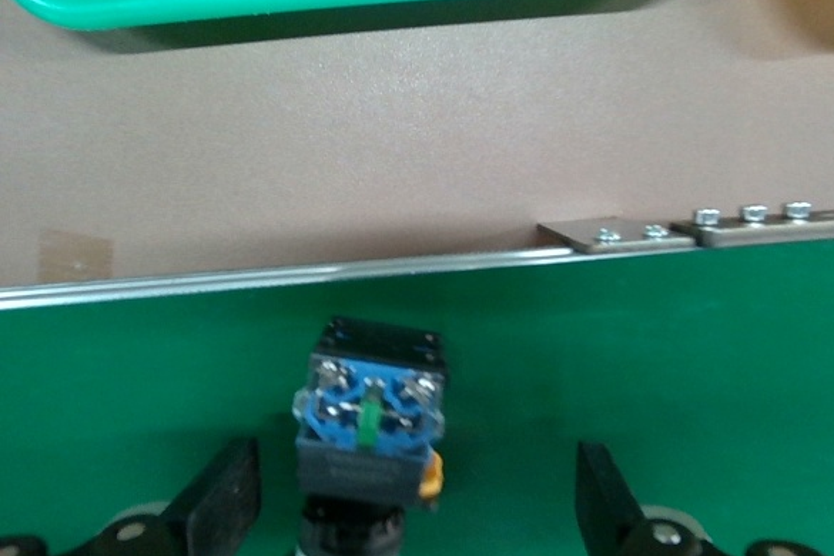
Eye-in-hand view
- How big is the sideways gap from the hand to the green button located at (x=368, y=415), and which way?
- left 0.010 metres
